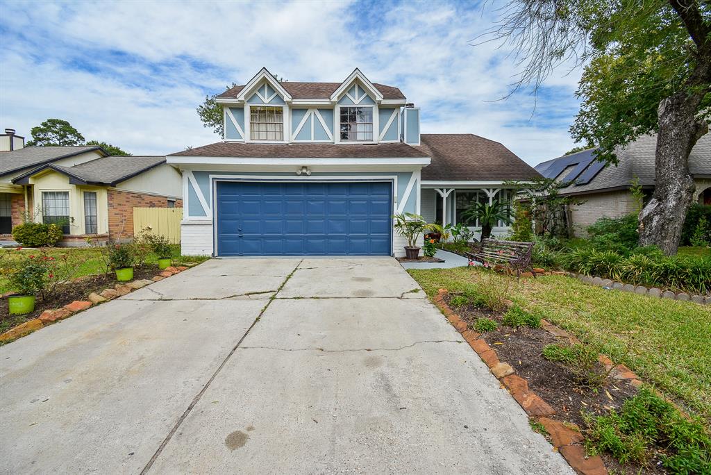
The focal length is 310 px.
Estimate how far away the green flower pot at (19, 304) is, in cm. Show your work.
Edge pixels: (7, 304), (34, 304)
True size ≈ 39.8 cm
Size in pixels = 34 - 7 = 27 px
Distance = focal length × true size / size in pixels = 310 × 39.8 / 27 = 457.0 cm
